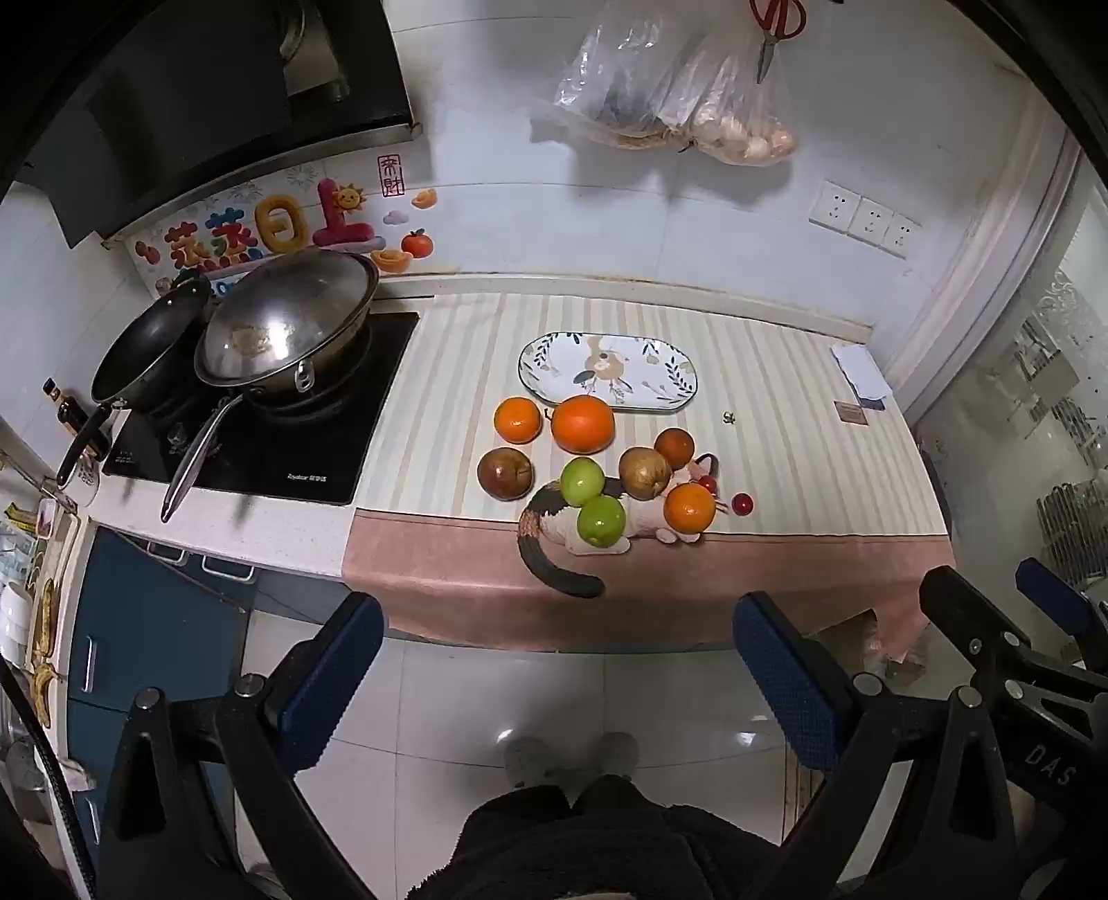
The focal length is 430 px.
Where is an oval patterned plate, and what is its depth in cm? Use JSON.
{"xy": [632, 373], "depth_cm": 66.2}
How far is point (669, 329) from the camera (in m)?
0.741
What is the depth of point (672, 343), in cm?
71.9
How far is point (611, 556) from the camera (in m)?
0.506
